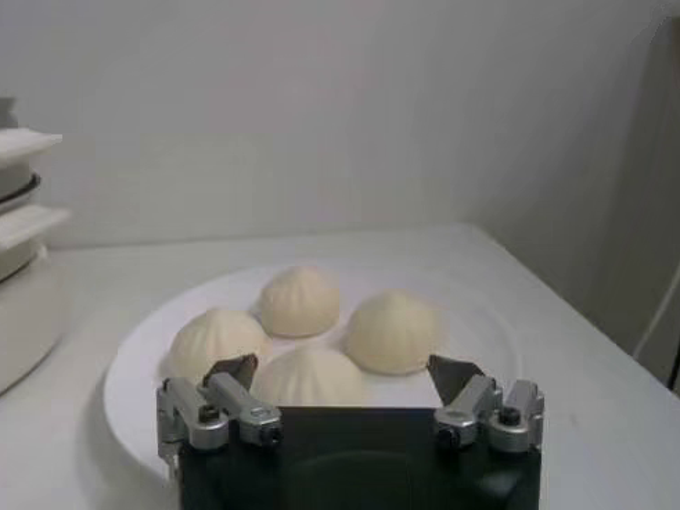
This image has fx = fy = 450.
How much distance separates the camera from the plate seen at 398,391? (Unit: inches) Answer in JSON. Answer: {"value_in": 13.2}
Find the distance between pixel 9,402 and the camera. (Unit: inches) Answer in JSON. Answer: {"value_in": 13.7}
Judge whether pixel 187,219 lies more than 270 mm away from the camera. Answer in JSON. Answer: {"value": true}
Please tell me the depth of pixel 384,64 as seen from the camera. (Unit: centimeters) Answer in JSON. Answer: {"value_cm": 60.5}
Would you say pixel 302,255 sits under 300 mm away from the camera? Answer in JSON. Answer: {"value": false}
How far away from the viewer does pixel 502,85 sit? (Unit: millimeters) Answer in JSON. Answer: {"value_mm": 627}
